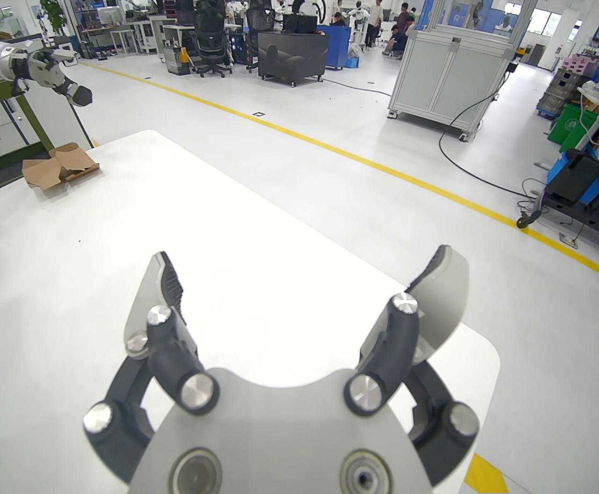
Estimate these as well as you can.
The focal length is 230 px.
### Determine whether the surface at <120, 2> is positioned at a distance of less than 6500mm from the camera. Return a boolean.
True

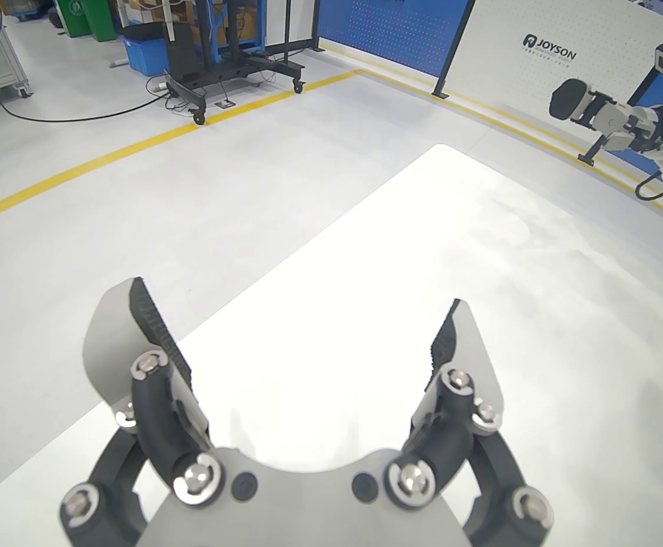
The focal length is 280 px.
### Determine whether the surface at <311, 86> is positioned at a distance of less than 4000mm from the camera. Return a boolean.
True

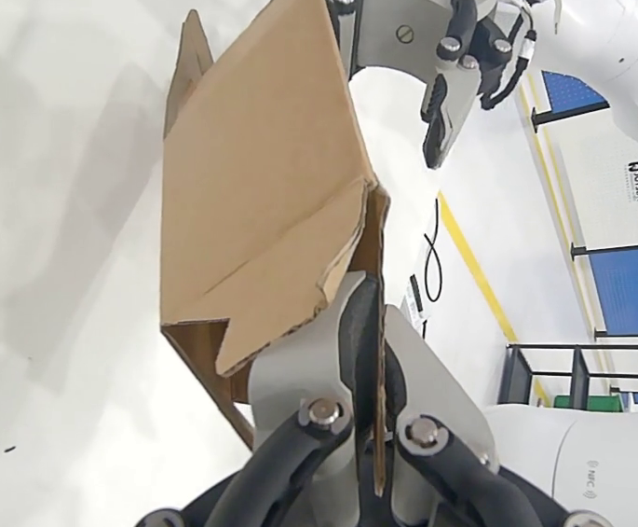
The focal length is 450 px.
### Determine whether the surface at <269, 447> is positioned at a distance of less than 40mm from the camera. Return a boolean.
False

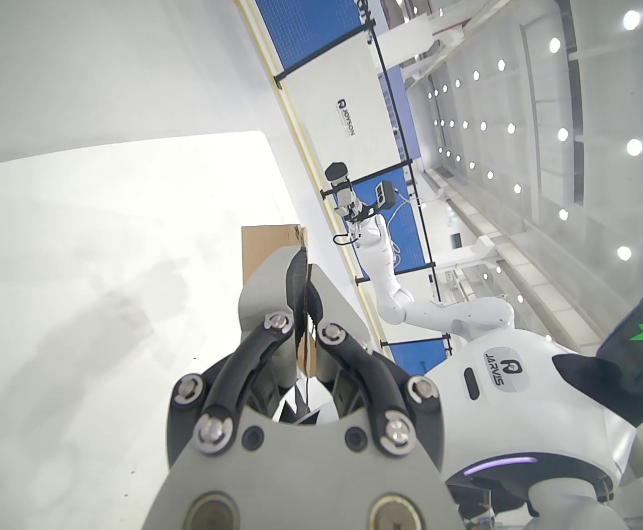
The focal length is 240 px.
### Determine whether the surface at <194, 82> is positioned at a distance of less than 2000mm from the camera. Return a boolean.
True

